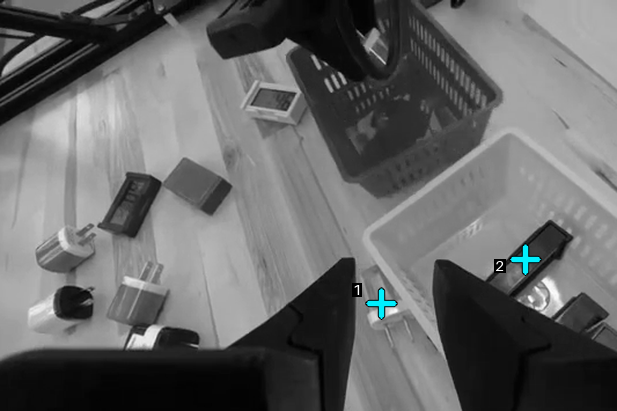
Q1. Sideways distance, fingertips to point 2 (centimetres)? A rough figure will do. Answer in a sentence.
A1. Centering the tool tip on point 2 calls for a sideways translation of 8 centimeters to the right.

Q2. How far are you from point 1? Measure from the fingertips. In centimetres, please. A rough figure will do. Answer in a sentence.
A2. The separation between the fingertips and point 1 measures 13 centimeters.

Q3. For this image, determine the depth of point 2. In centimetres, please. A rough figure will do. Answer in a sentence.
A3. The camera is separated from point 2 by 21 centimeters.

